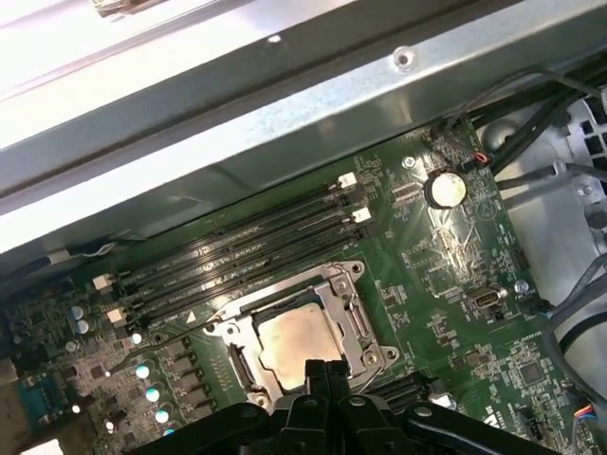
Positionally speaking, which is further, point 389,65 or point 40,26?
point 40,26

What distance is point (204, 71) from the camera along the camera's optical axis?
0.236ft

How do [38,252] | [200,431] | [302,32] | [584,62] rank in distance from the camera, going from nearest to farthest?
[302,32] → [200,431] → [38,252] → [584,62]

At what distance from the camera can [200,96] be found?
7.3cm

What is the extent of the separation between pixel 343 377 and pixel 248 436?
4.7cm

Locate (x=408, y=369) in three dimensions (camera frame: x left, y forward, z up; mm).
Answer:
(-64, 226, -83)

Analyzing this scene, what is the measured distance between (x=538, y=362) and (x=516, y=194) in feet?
0.341

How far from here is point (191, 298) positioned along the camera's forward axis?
0.224 m

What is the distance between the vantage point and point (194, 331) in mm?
224

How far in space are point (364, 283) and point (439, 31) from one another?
0.167 meters

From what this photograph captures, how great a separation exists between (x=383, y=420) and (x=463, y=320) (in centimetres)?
14.4

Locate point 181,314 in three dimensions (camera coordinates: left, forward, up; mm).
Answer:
(72, 225, -49)

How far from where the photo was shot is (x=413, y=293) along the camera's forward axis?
0.225 m

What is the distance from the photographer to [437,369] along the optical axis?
0.226 metres

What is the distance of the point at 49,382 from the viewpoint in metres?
0.224

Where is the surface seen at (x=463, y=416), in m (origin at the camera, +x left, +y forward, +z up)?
(-0.045, 0.103, -0.051)

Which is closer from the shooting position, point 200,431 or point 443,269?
point 200,431

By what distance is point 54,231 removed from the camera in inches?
2.99

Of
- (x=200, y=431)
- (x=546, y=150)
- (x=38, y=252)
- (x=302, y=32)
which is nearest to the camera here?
(x=302, y=32)

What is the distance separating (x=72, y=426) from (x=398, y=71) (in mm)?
248

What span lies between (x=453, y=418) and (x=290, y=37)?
0.104 meters

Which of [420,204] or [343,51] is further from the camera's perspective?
[420,204]

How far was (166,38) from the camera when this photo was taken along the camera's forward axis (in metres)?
0.246
